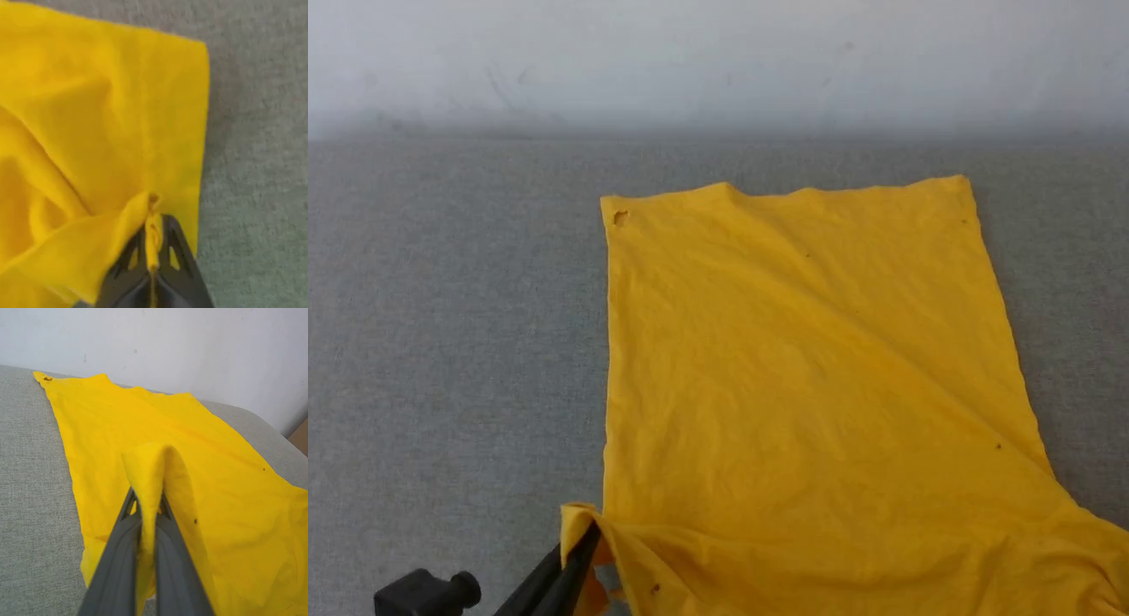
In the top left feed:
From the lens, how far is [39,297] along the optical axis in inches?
4.48

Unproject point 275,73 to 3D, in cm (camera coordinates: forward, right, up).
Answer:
(11.1, 3.8, 2.5)

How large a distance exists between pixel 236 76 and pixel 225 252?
2.33 inches

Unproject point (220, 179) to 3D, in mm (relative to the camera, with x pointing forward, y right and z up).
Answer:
(118, 23, -9)

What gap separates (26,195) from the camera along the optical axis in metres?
0.115

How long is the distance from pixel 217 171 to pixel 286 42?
4.6cm

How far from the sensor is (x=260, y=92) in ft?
0.371

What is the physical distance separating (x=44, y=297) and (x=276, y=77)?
10.5cm

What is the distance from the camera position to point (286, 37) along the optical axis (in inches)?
4.34

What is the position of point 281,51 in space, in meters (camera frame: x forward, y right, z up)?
(0.111, 0.039, 0.032)

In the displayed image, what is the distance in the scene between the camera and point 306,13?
0.109 metres

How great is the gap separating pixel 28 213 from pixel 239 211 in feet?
0.233

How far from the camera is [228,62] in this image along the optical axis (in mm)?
114

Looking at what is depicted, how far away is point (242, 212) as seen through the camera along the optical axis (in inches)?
4.56

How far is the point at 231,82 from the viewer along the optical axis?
4.52 inches

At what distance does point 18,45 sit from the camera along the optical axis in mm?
113

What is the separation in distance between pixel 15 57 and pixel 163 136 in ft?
0.178
